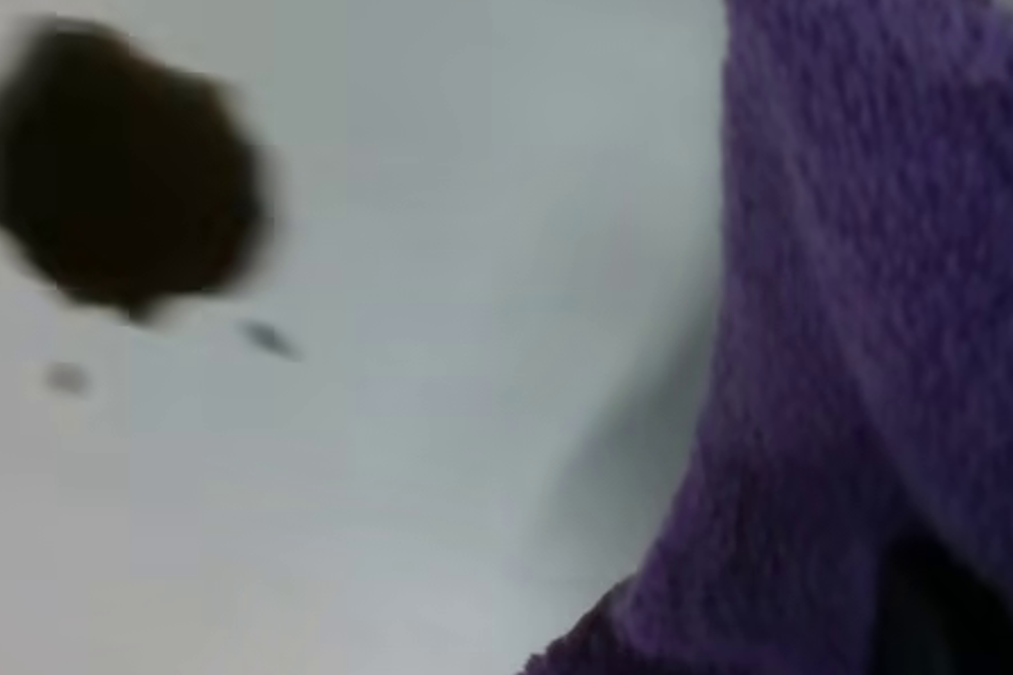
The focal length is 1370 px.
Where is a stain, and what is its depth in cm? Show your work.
Location: (121, 180)
Opposite edges: (62, 294), (179, 71)
Span in the image = √((179 - 62)² + (294 - 71)²) = 252 px
Real span ≈ 3.8 cm
Distance from the camera = focal length × real span / span in the image = 1370 × 3.8 / 252 = 20.7 cm
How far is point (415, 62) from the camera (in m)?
0.189
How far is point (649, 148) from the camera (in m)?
0.186
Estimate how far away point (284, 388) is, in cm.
20.2
